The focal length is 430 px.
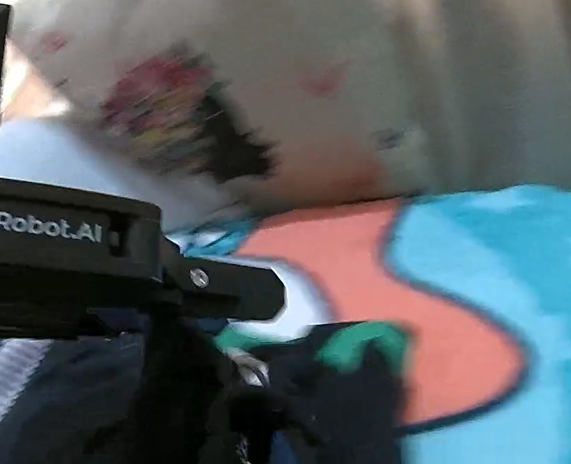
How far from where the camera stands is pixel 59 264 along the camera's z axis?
7.0 centimetres

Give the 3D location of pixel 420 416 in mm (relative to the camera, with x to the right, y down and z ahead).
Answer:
(61, 74, 167)

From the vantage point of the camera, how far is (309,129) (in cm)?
33.5

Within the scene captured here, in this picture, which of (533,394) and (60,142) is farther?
(60,142)

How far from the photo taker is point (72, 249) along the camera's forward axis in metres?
0.07

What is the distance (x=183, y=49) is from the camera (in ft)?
0.99

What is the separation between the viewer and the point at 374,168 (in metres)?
0.36

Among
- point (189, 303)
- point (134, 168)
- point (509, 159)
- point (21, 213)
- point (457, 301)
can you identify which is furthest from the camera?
point (134, 168)

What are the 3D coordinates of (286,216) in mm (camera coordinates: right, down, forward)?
(1, -14, 385)

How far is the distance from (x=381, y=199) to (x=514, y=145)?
0.452 feet

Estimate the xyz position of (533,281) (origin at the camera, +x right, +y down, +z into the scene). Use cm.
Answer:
(15.2, 2.0, 23.1)

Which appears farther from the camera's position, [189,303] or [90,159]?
[90,159]

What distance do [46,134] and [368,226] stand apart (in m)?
0.32

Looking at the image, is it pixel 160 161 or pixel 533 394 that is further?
pixel 160 161

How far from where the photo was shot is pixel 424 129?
1.175 ft

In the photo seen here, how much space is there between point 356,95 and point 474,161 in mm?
128

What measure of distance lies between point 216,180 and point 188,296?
288mm

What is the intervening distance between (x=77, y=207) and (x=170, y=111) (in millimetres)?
287

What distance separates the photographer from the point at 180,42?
299 mm

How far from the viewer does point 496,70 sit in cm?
32.3

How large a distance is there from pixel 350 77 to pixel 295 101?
0.151 ft

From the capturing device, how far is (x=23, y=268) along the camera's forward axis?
0.219 ft

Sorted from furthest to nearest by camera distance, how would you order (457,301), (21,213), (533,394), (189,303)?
(457,301), (533,394), (189,303), (21,213)
